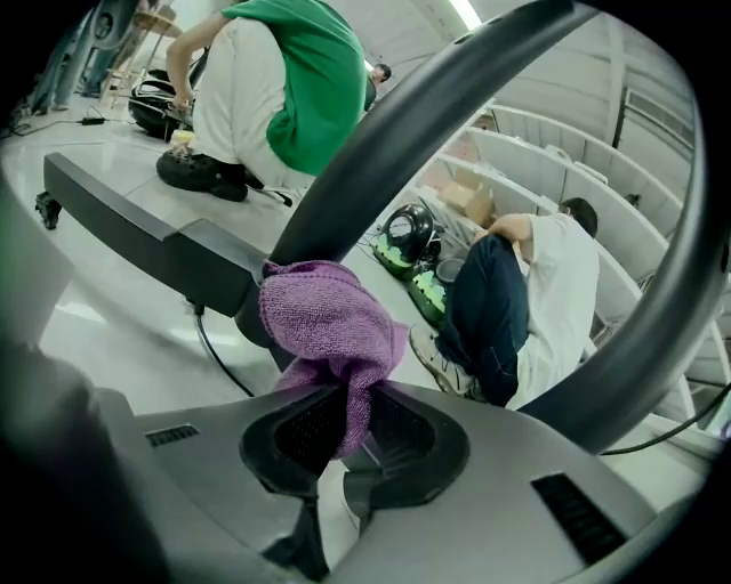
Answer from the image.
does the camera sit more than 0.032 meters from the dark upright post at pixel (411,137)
yes
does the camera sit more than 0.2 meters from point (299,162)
yes
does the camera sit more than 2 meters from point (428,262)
no
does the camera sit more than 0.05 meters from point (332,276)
yes
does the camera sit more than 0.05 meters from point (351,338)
yes
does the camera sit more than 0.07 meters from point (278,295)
yes
